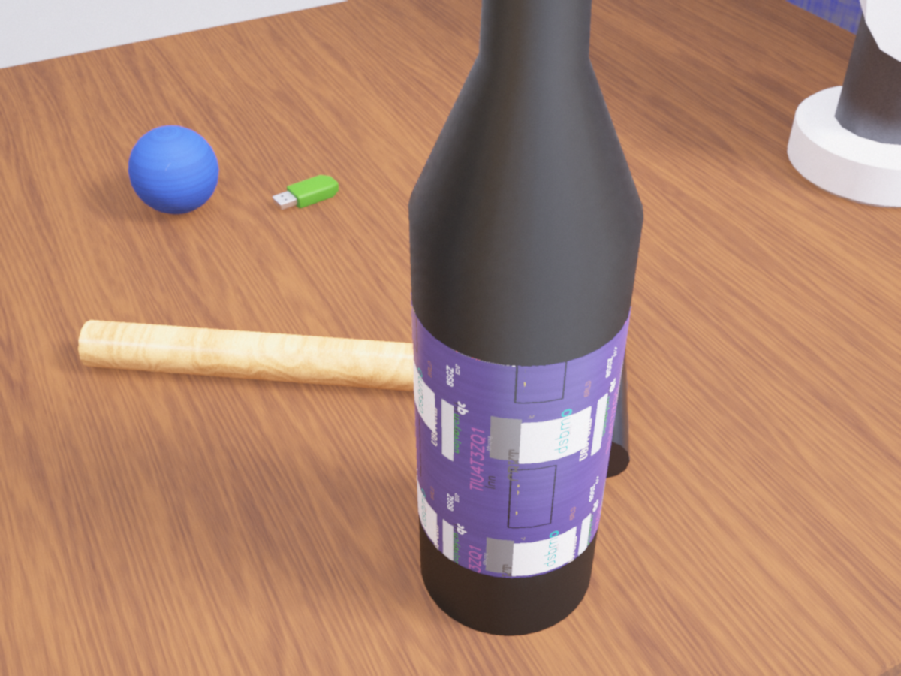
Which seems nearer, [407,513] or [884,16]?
[407,513]

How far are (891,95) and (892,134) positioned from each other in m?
0.03

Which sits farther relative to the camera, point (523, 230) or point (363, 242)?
point (363, 242)

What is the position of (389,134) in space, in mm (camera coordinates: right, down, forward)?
(-46, -152, 740)

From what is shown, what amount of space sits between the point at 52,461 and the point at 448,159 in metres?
0.30

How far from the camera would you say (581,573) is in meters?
0.41

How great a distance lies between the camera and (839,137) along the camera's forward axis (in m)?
0.66

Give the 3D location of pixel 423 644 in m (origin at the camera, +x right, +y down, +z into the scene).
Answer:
(-0.011, 0.126, 0.409)

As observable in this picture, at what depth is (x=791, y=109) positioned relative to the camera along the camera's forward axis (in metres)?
0.77

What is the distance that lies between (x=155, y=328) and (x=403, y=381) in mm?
136

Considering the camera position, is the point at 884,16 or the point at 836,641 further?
the point at 884,16

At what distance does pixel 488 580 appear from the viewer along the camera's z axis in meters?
0.39

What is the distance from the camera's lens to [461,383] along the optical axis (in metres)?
0.33

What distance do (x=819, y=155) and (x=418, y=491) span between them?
416 millimetres

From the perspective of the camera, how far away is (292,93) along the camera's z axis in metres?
0.79

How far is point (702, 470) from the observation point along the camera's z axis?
0.48 meters

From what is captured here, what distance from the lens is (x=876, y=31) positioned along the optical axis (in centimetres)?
59.7

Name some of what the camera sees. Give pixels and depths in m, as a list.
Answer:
- plug (307, 192): 0.658 m
